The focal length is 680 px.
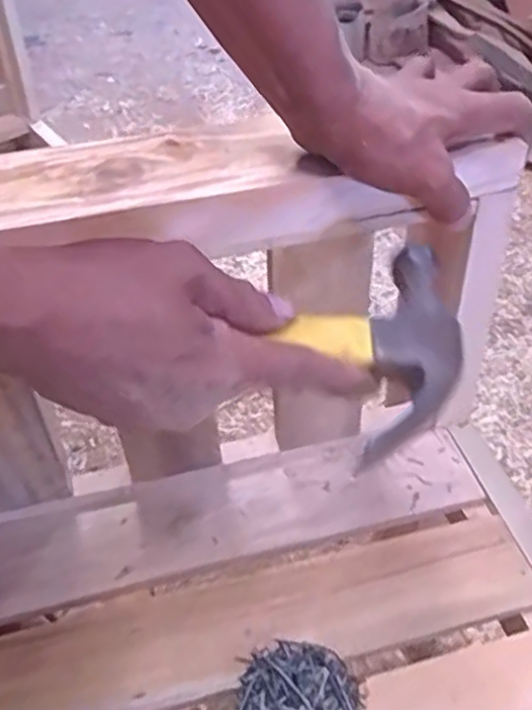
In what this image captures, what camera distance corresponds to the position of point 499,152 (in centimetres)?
42.7

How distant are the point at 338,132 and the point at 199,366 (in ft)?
0.521

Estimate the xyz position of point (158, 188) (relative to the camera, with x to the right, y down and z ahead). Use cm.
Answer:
(-6.4, -9.9, 39.6)

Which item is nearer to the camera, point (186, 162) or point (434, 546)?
point (186, 162)

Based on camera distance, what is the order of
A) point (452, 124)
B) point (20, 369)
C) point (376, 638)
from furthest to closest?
point (376, 638) → point (452, 124) → point (20, 369)

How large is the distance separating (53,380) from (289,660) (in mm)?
251

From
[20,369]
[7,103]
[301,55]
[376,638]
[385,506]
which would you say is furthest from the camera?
[7,103]

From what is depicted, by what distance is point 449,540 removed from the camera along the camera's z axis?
1.727 ft

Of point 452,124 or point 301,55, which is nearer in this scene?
point 301,55

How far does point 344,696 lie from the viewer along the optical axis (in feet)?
1.411

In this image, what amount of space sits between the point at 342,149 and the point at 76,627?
0.374 m

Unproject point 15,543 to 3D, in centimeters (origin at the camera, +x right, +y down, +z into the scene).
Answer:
(-19.2, 14.2, 54.2)

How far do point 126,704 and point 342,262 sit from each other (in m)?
0.312

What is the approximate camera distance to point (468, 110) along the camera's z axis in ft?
1.276

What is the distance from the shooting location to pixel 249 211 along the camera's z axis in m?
0.405

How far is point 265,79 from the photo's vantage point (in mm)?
350

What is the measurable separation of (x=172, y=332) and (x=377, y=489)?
0.321 meters

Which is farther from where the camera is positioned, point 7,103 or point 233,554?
point 7,103

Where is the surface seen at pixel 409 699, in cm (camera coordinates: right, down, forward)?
(8.7, 20.8, 44.6)

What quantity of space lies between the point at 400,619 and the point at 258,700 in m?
0.124

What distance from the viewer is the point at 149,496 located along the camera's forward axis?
1.833 feet

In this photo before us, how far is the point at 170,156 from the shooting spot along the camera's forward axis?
42.5 centimetres

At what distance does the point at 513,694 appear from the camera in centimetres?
45.0
